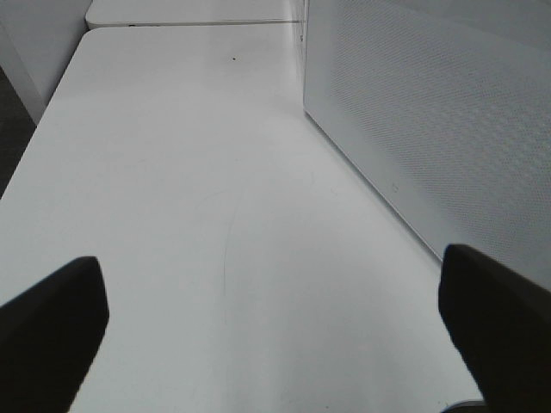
Query: Which object has the greater depth, the point at column 456, row 260 or the counter near column 190, row 172?
Result: counter near column 190, row 172
Query: Of the point at column 165, row 81 and the point at column 312, row 334, is the latter farther from the camera? Return a boolean.
Result: False
Query: Please tell me the depth of the point at column 516, row 172 as seen from the camera. Measure in cm. Number only.
Result: 28.5
Query: what's the real distance the point at column 312, row 334 to the counter near column 190, row 172
Measure in cm. Number only.
Result: 22.8
